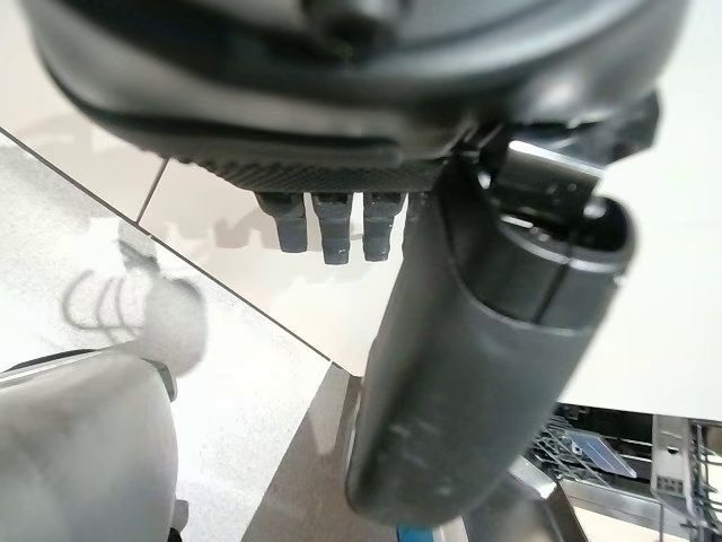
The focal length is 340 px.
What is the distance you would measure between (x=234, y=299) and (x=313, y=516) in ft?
1.412

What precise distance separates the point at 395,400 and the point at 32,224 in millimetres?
648

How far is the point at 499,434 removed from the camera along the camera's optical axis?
0.207 ft

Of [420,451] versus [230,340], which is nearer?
[420,451]

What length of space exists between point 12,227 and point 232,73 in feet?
2.118

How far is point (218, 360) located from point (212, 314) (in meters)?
0.079

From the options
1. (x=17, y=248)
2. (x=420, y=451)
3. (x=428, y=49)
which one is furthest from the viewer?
(x=17, y=248)

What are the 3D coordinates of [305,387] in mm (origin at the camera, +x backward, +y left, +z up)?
(-662, 140, -196)

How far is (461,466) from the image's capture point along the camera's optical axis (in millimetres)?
71

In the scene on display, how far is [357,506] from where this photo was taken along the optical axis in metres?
0.086

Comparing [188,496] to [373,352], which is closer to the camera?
[373,352]

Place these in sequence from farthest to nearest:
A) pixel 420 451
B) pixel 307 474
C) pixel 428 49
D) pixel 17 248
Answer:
pixel 307 474 > pixel 17 248 > pixel 420 451 > pixel 428 49

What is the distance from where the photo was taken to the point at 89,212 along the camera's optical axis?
0.511 m

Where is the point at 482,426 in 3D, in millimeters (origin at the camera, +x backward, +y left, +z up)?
(-62, -19, -25)

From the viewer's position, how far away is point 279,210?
0.111 m

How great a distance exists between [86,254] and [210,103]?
0.610 meters

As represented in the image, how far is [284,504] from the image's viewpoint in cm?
62.2

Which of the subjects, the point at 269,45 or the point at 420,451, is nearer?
the point at 269,45

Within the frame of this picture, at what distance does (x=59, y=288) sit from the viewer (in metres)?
0.492

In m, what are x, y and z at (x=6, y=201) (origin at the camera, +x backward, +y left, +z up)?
(-0.462, 0.511, 0.117)

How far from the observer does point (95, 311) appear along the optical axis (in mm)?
510

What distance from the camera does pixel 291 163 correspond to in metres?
0.066

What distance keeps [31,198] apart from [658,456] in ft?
2.817
